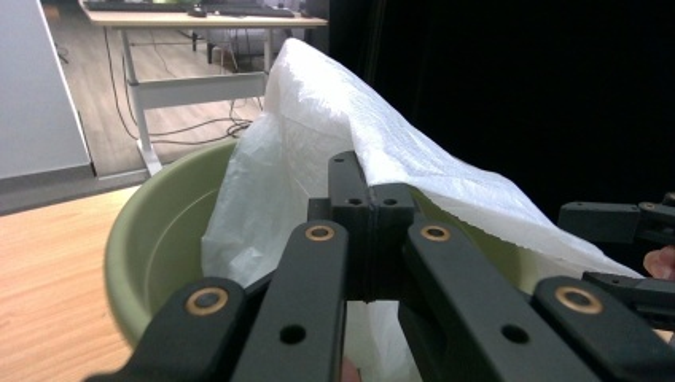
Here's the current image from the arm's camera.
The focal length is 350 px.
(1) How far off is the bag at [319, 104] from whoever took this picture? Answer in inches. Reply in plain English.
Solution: 6.1 inches from the camera.
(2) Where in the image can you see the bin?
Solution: [159, 231]
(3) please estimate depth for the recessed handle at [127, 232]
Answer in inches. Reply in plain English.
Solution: No recessed handle in view, so I can't say.
